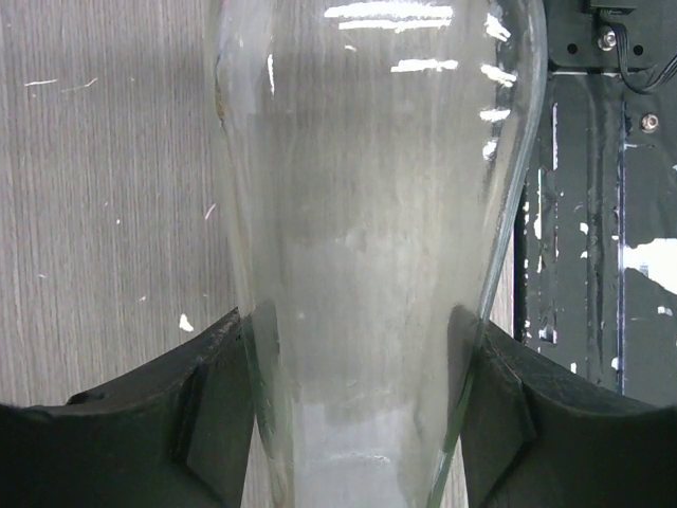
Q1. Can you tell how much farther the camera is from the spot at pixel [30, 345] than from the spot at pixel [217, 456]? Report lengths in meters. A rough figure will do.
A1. That's about 0.17 m.

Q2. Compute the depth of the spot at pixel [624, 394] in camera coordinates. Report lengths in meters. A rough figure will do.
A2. It's about 0.27 m away.

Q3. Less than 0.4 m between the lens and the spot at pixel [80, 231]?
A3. Yep.

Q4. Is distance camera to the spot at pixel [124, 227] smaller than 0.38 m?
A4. Yep.

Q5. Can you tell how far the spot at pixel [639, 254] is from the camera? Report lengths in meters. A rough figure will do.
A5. 0.26 m.

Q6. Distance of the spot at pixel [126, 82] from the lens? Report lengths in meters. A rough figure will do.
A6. Depth: 0.26 m.

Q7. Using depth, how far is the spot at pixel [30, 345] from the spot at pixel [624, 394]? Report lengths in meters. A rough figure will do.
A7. 0.35 m

